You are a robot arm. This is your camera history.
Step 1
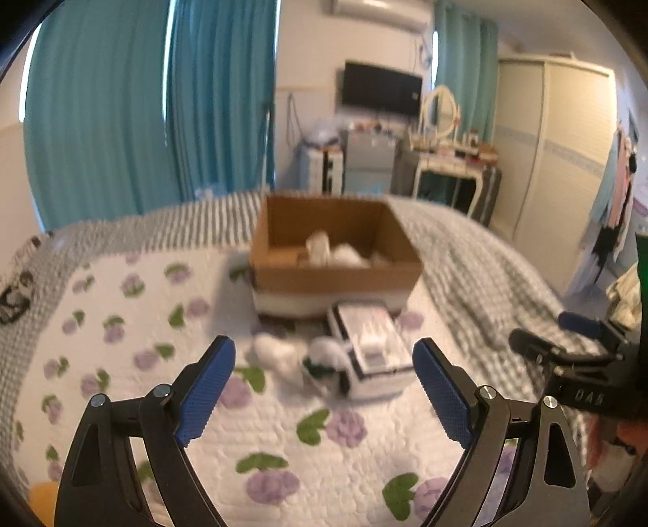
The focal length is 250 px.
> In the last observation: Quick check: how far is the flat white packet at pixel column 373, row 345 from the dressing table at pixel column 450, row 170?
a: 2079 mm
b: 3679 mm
a
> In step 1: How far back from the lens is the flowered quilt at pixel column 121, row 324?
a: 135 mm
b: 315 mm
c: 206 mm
b
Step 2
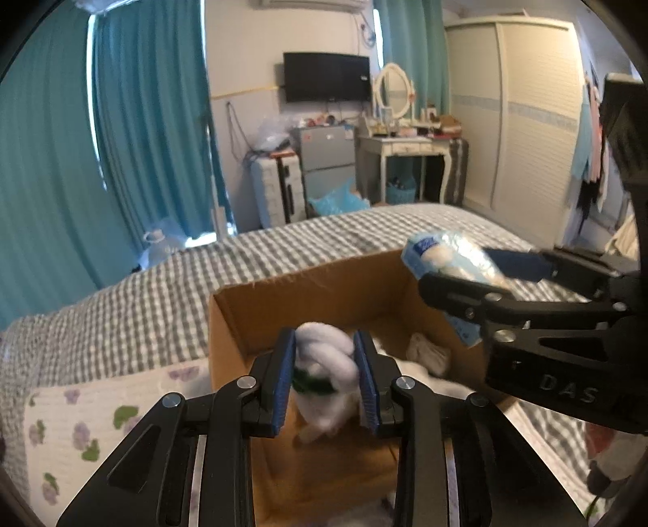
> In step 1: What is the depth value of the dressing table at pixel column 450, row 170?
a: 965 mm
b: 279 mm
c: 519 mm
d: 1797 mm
d
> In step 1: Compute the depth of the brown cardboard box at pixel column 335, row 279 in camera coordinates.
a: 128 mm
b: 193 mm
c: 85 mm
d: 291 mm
d
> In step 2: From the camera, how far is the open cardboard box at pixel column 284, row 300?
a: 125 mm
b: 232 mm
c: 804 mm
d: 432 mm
b
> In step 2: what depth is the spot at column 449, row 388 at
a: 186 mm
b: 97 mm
a
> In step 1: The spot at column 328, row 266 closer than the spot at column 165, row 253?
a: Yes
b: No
a
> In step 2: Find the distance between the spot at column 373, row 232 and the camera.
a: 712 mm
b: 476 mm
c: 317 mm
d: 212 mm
b
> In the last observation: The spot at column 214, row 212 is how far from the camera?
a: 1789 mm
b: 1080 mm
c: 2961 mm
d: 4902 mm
a
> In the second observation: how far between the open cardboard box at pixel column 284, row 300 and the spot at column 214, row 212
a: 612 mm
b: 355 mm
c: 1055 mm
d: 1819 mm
d
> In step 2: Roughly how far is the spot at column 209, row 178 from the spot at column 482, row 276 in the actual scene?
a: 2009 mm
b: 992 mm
a
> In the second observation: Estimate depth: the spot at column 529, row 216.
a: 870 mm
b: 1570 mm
b
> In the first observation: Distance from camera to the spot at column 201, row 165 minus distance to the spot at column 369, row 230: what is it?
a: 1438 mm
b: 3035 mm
a
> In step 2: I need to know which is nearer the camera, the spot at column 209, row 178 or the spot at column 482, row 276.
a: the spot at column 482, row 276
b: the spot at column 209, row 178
a
